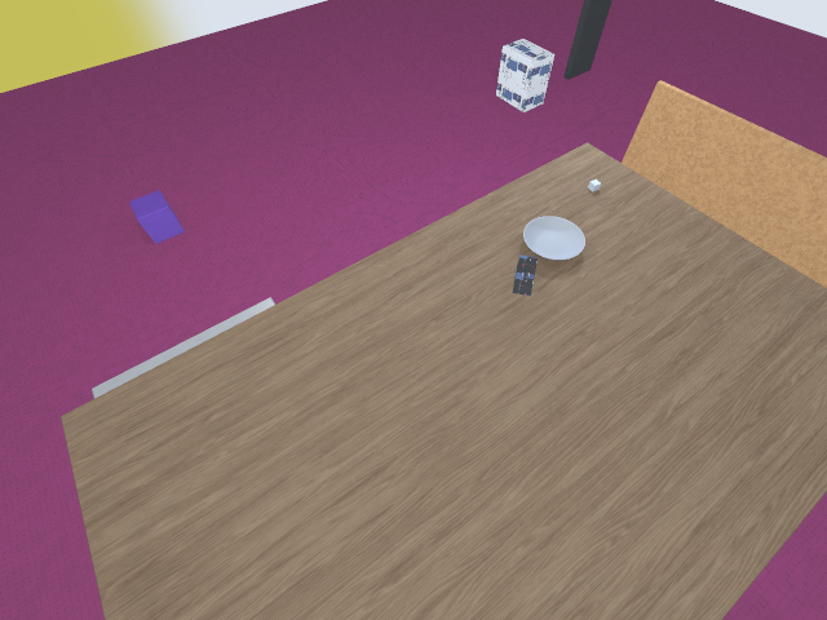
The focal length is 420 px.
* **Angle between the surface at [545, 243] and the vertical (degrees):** 90 deg
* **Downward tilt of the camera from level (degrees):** 55 deg
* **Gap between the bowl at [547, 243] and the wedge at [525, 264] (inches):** 1.0 inches
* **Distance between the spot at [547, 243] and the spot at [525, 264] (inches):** 5.4 inches
